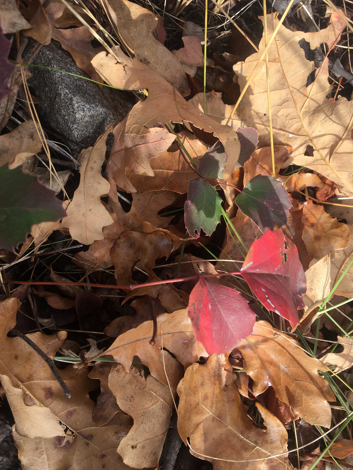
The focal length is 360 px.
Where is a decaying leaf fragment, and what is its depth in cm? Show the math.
Location: (161, 102)
Edge pixels: (94, 57), (237, 155)
Size in the image = √((237 - 94)² + (155 - 57)²) = 173 px
True size ≈ 8.3 cm
Depth = focal length × true size / size in the image = 360 × 8.3 / 173 = 17.3 cm
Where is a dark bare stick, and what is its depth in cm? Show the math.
Location: (45, 360)
Edge pixels: (14, 328), (70, 395)
Size in the image = √((70 - 14)² + (395 - 328)²) = 87 px
True size ≈ 4.1 cm
Depth = focal length × true size / size in the image = 360 × 4.1 / 87 = 17.0 cm
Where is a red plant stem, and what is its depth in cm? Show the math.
Location: (131, 285)
Edge pixels: (4, 280), (241, 274)
Size in the image = √((241 - 4)² + (280 - 274)²) = 237 px
True size ≈ 9.6 cm
Depth = focal length × true size / size in the image = 360 × 9.6 / 237 = 14.6 cm
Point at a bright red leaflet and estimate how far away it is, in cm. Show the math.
Location: (276, 275)
Edge pixels: (263, 234), (293, 327)
Size in the image = √((293 - 263)² + (327 - 234)²) = 98 px
True size ≈ 4.1 cm
Depth = focal length × true size / size in the image = 360 × 4.1 / 98 = 15.1 cm
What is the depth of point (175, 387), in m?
0.182
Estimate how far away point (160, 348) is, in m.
0.178
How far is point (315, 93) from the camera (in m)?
0.203
